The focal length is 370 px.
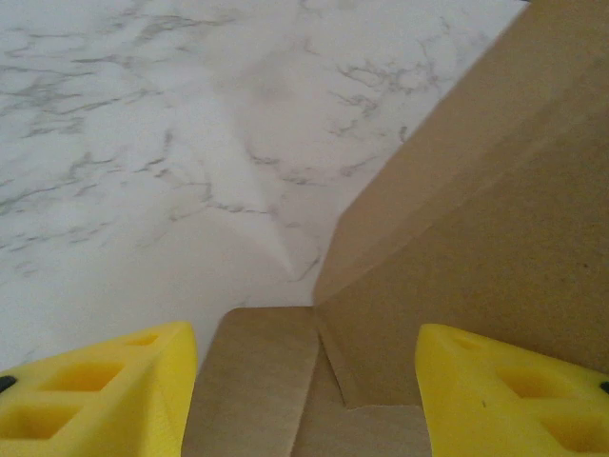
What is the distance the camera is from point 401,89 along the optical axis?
0.27m

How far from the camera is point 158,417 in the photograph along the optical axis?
7.3cm

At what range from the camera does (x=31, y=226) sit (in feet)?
0.50

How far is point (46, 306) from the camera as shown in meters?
0.14

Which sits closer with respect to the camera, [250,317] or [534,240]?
[534,240]

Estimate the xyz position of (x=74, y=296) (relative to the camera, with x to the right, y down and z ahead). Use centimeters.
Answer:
(-9.1, 2.8, 14.8)

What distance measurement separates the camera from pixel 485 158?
8.1 centimetres

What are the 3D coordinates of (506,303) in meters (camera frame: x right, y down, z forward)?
(0.046, 0.017, 0.083)

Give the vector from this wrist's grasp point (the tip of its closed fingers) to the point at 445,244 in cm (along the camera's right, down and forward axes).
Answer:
(3.5, -2.5, -0.2)

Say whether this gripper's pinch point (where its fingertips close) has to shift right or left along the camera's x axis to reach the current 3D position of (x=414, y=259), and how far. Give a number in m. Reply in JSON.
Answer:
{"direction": "right", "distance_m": 0.030}

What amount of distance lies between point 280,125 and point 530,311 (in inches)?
6.74

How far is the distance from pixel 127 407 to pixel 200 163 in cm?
14.5

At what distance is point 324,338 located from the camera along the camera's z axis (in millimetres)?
168

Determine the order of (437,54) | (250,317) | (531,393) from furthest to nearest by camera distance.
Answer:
1. (437,54)
2. (250,317)
3. (531,393)

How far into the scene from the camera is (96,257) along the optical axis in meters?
0.16

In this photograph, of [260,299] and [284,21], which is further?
[284,21]

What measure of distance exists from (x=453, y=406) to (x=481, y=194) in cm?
4.4

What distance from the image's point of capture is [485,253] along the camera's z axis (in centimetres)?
8.4

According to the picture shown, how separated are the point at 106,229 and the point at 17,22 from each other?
0.410ft

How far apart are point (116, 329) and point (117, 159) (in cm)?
8.0

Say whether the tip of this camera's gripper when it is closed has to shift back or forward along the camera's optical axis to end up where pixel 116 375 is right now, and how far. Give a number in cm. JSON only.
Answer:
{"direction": "back", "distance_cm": 2.7}

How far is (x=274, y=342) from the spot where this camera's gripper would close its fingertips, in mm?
73

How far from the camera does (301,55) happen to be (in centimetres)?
24.8

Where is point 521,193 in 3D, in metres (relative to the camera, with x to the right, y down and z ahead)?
(0.043, -0.006, 0.072)

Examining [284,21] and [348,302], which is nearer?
[348,302]

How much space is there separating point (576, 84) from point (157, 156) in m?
0.17

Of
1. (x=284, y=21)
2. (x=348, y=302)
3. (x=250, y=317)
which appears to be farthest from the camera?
(x=284, y=21)
